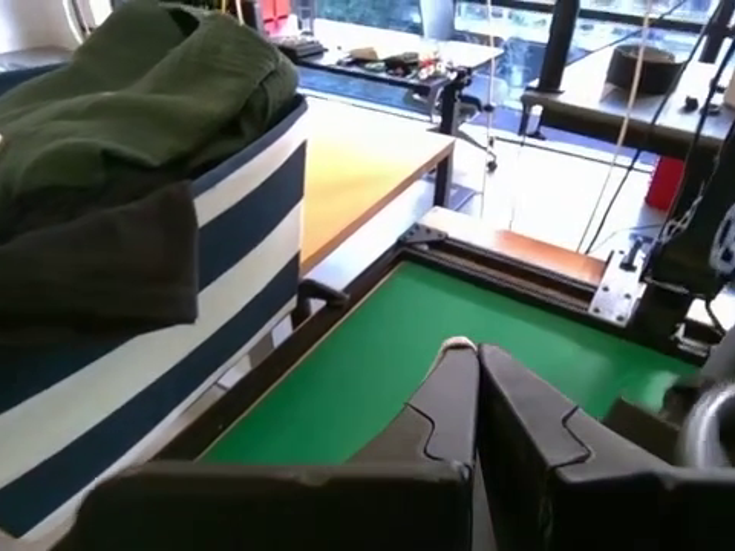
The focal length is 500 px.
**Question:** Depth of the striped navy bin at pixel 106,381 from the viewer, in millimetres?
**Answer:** 378 mm

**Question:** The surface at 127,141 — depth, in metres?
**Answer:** 0.424 m

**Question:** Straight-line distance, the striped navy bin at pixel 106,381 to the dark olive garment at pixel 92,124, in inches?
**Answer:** 8.2 in

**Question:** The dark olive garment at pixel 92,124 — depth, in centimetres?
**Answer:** 42.5 cm

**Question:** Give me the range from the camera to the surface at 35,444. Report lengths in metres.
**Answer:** 0.352 m

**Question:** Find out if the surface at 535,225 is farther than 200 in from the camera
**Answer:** no

